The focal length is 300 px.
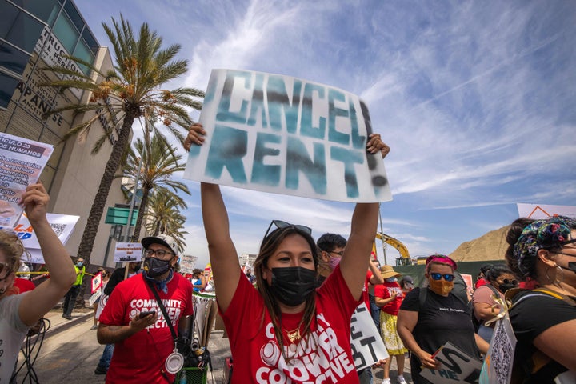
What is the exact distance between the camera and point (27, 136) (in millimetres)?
13383

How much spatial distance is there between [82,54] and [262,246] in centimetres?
2051

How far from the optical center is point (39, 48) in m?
13.5

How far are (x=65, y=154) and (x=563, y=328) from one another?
2003cm

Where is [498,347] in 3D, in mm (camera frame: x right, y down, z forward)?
(1132, 839, 1624)

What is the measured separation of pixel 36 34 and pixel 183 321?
52.5 ft

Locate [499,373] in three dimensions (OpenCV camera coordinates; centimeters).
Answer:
(107, 92, 153)

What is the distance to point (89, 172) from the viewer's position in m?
19.2

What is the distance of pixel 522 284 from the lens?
6.86 ft

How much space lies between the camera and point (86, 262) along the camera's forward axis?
36.3 feet

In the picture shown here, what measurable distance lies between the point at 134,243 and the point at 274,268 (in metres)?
6.55

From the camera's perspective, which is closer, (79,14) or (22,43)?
(22,43)

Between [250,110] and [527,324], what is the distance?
1.81 m

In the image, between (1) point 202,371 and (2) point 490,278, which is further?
(2) point 490,278

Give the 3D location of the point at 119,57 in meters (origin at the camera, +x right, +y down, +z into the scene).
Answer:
(-6.83, -5.47, 12.23)

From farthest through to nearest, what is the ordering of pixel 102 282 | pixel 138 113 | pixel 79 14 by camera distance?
pixel 79 14 → pixel 138 113 → pixel 102 282

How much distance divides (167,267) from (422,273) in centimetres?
1611

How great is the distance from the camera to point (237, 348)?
4.72 feet

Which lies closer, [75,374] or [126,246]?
[75,374]

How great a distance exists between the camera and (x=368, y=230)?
5.95 feet

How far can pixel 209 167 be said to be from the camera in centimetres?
159

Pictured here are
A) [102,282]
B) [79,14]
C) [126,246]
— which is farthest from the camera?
[79,14]

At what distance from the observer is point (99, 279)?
33.2ft
